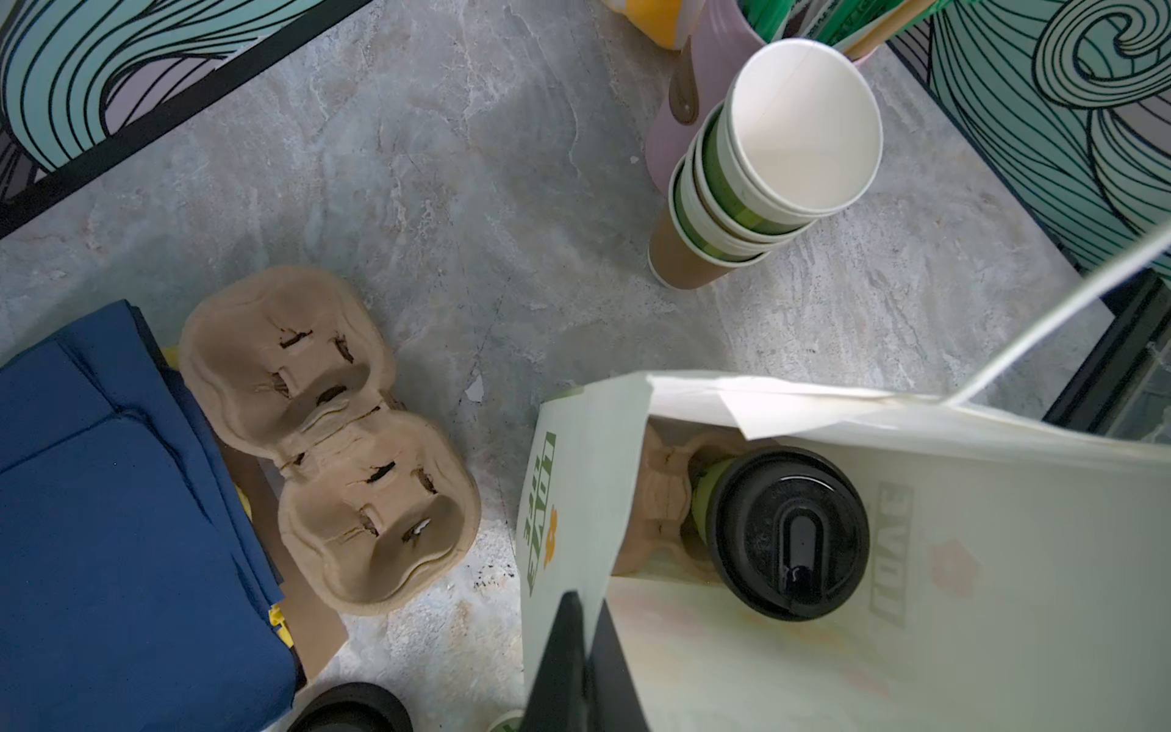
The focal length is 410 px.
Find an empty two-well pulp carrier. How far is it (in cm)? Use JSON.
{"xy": [330, 444], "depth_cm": 25.7}
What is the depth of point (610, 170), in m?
0.38
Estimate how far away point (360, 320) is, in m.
0.27
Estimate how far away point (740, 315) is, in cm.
38.2
